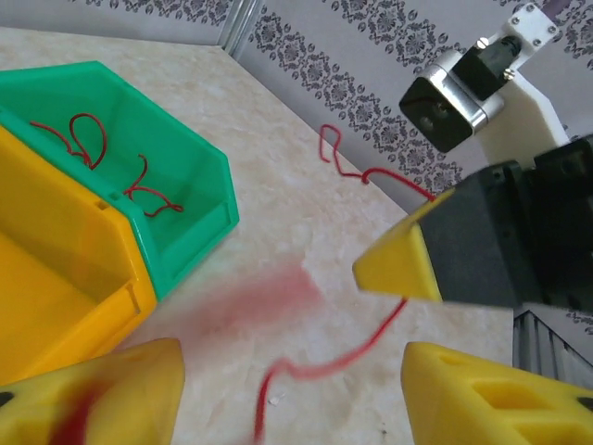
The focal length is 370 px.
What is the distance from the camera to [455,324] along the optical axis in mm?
465

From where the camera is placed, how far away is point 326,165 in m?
0.588

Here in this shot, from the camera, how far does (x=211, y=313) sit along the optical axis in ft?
0.966

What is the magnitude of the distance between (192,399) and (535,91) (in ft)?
0.864

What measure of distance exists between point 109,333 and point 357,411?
207 mm

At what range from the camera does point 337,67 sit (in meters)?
0.638

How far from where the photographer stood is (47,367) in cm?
17.5

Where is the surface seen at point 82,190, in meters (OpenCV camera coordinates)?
(-0.122, -0.021, 0.212)

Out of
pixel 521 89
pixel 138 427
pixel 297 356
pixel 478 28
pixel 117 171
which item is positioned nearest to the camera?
pixel 138 427

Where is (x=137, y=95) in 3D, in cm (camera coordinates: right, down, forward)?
(-13.0, -11.0, 30.8)

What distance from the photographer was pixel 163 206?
0.335 m

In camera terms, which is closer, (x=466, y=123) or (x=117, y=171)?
(x=466, y=123)

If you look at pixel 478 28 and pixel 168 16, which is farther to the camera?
pixel 168 16

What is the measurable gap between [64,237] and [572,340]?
72.0cm

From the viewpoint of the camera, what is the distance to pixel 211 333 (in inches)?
11.13

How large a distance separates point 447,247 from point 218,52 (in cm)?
65.6

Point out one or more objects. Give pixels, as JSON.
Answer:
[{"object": "green bin", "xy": [199, 213]}]

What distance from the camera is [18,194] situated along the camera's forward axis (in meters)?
0.222
